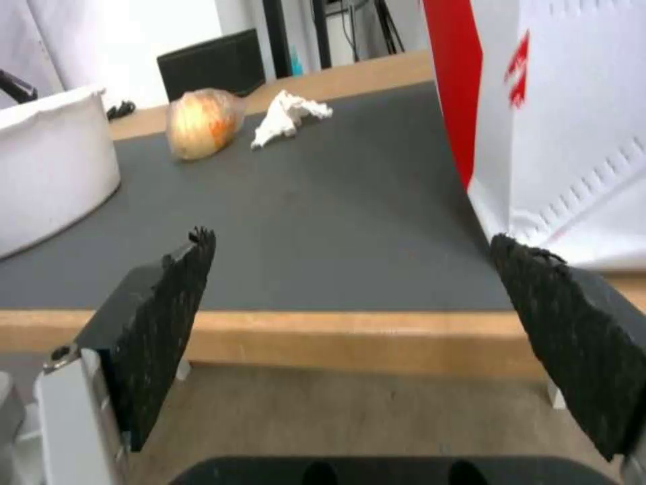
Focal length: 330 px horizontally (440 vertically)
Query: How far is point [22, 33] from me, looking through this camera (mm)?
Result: 866 mm.
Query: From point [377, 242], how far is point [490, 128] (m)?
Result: 0.090 m.
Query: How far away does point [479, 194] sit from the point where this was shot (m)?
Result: 0.186 m.
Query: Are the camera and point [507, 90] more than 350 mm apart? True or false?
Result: False.
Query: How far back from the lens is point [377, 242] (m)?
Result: 0.230 m.
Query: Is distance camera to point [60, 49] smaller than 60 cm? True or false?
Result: False.
